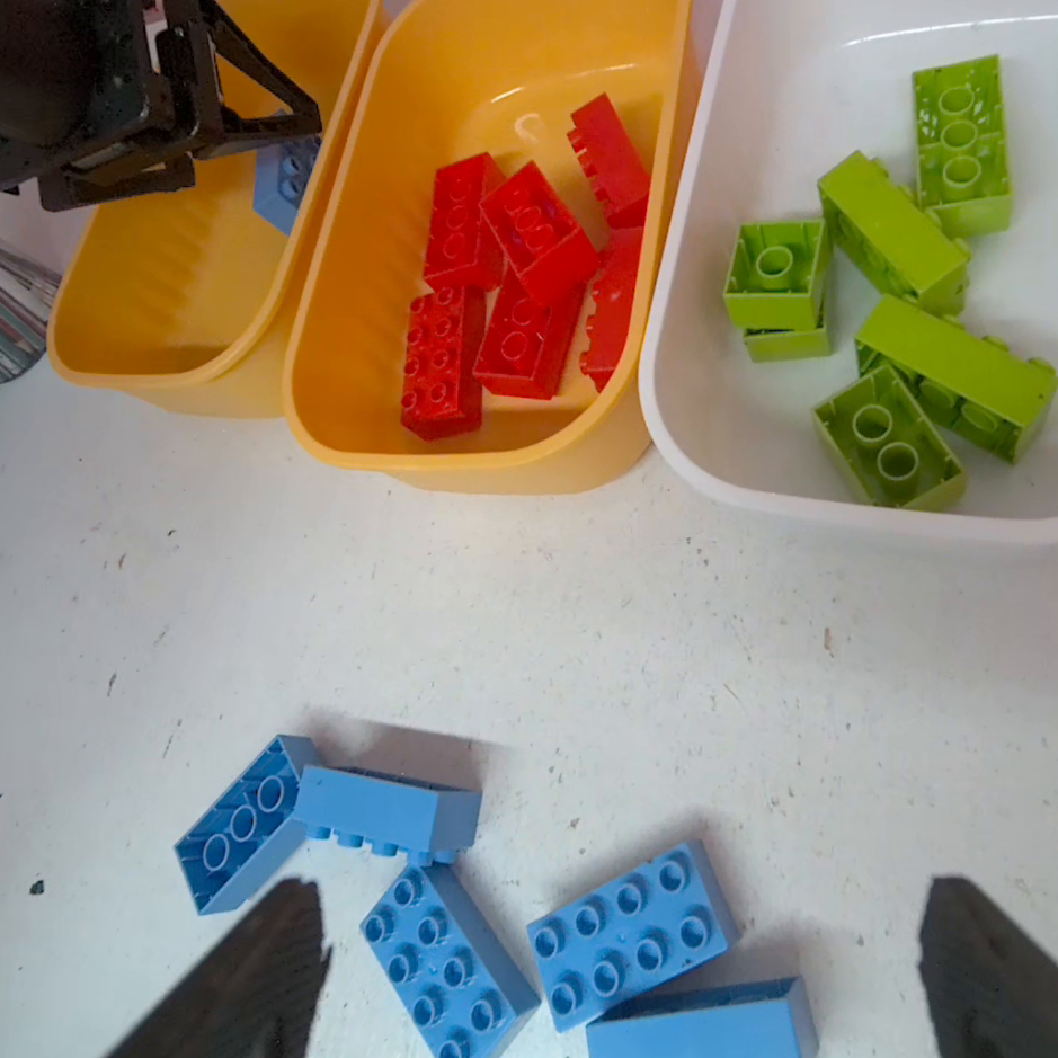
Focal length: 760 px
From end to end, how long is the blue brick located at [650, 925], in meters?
0.067 meters
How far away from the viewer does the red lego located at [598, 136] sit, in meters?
0.345 meters
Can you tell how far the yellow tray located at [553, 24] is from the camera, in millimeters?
383 millimeters
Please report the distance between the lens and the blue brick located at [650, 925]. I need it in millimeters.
246 millimeters
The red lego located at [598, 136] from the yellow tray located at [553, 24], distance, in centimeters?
8.3 centimeters
